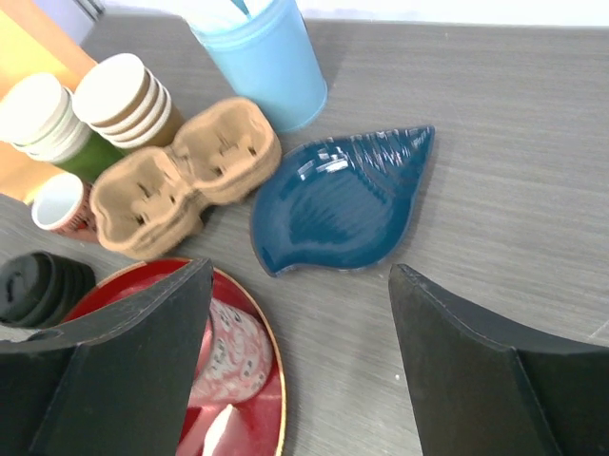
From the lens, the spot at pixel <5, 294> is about 40.6 cm away.
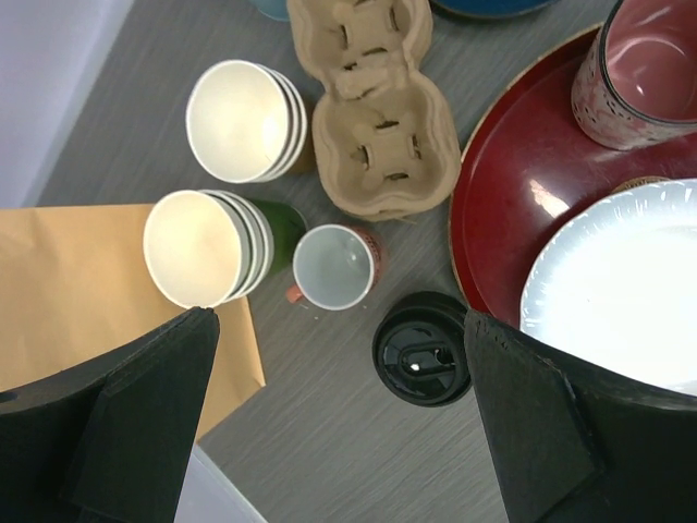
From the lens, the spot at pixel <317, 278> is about 36.7 cm away.
